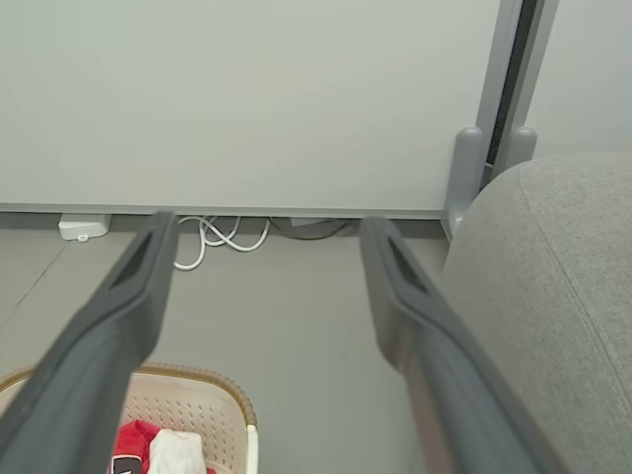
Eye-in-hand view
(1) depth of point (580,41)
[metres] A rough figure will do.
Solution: 0.65
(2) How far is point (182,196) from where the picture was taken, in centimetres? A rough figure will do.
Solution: 83
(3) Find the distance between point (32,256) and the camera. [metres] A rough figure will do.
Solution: 0.84
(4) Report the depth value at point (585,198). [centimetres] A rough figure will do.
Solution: 39
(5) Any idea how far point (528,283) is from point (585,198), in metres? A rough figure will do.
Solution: 0.10
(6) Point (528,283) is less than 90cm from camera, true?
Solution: yes
